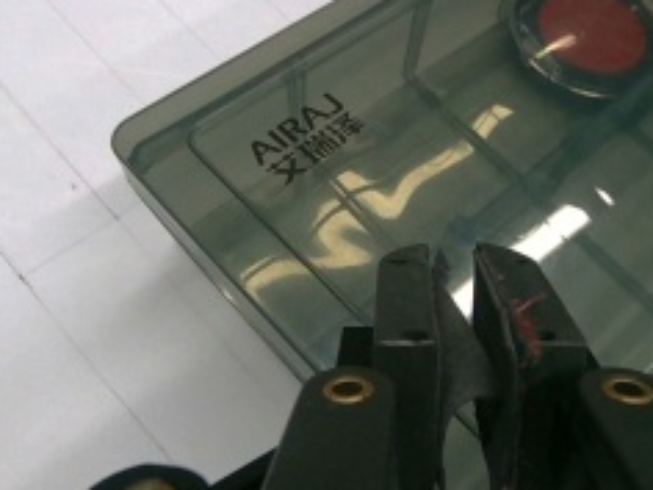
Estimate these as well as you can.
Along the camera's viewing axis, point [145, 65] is 0.21 meters out.
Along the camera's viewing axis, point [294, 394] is 0.16 meters out.
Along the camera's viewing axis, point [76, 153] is 0.20 meters out.
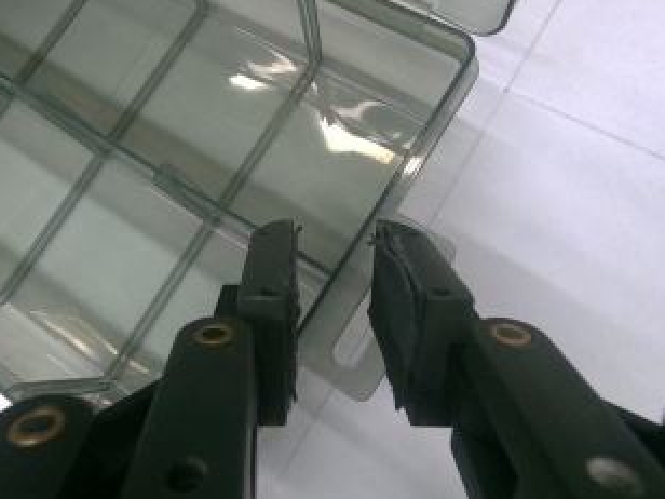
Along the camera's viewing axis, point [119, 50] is 0.17 meters out.
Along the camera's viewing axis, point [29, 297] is 0.15 meters out.
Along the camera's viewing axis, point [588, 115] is 0.15 meters out.
